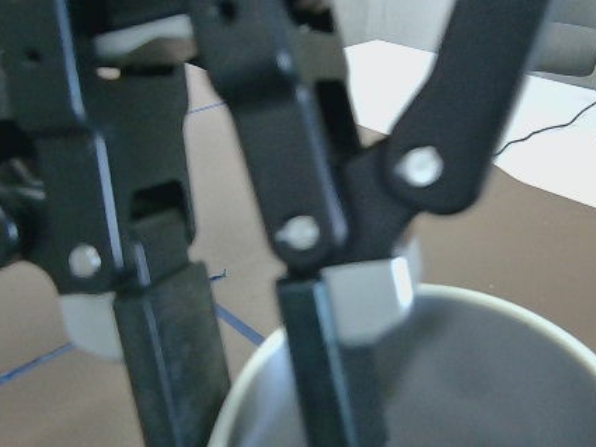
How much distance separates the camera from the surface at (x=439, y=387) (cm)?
about 16 cm
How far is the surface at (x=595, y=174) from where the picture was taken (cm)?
about 99 cm
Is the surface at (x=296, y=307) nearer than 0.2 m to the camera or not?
yep
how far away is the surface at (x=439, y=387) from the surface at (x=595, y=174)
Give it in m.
about 0.94 m
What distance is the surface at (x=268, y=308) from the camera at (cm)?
about 56 cm
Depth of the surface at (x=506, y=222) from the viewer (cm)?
about 67 cm
